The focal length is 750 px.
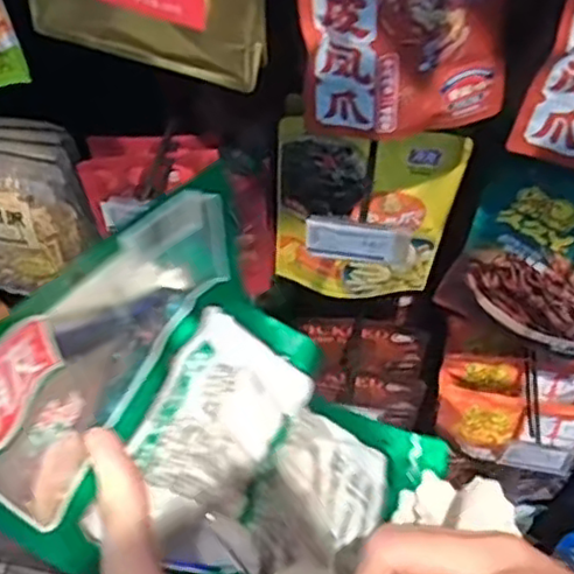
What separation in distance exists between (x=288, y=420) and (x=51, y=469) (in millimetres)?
109

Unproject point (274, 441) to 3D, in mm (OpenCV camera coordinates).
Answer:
(-5, 70, 346)

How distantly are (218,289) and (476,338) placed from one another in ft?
2.172

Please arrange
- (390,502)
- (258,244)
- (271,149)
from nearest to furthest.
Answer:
(390,502) < (271,149) < (258,244)

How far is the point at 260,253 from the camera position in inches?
32.24

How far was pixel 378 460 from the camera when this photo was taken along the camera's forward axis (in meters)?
0.405

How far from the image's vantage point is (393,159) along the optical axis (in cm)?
71.4

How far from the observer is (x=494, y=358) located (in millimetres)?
954

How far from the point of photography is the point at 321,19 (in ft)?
1.703

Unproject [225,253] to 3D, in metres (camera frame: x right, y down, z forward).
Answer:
(-0.030, -0.016, 0.364)

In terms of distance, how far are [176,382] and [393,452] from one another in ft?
0.459

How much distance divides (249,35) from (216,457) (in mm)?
332

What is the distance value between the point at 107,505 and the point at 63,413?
41 mm

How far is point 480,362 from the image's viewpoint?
3.146 feet

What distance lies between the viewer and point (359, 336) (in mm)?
948

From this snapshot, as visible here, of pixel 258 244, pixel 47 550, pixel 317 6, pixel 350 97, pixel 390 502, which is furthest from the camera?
pixel 258 244

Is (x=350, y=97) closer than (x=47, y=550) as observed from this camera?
No

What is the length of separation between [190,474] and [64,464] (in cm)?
5.0

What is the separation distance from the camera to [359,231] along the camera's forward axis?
57.9 centimetres

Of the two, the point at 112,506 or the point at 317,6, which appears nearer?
the point at 112,506

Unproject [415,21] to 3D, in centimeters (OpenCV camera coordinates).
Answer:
(8.9, -18.4, 50.7)

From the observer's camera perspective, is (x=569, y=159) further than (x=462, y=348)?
No

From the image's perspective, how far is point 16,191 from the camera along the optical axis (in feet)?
2.453
